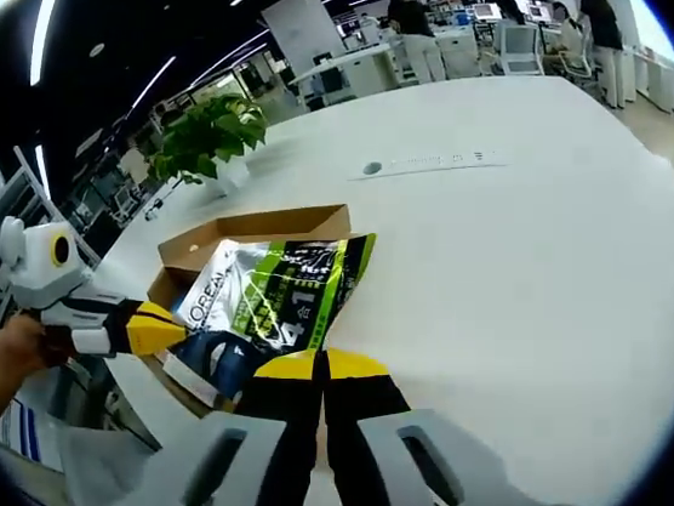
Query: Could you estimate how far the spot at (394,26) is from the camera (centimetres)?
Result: Around 175.1 centimeters
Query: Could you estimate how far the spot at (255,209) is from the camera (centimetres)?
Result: Around 56.8 centimeters
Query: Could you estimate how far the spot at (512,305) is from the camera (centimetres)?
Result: Around 21.8 centimeters
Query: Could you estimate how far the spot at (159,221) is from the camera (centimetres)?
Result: Around 90.7 centimeters
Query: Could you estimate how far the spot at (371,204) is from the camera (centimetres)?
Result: Around 41.1 centimeters
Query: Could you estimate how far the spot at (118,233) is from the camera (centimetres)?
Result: Around 200.9 centimeters
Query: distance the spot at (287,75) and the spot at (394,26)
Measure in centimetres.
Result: Around 366.6 centimeters
